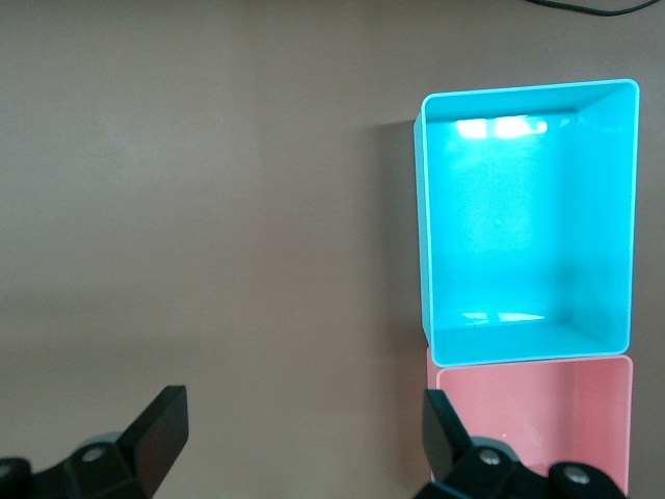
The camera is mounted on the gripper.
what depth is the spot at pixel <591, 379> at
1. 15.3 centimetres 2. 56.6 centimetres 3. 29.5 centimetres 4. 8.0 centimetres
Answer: 2
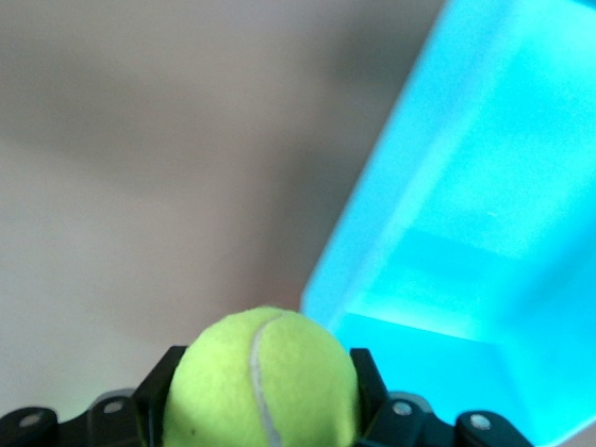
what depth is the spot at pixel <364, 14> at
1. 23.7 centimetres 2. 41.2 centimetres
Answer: 1
